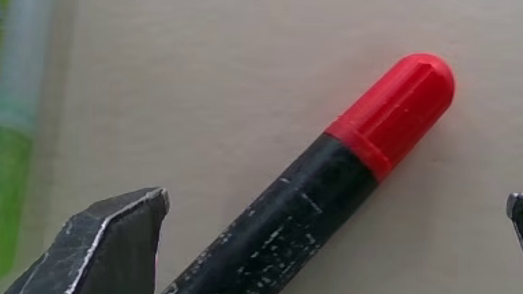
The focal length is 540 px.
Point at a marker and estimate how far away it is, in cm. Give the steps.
Location: (237, 276)
Edges: (241, 215), (299, 269)
Size in pixels = sqrt((299 - 241)**2 + (269 - 215)**2) = 79 px
Physical size ~ 1.8 cm
Distance from the camera = focal length * physical size / size in pixels = 540 * 1.8 / 79 = 12.3 cm
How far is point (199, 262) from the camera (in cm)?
11.9
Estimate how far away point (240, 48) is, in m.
0.14
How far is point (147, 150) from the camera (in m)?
0.14
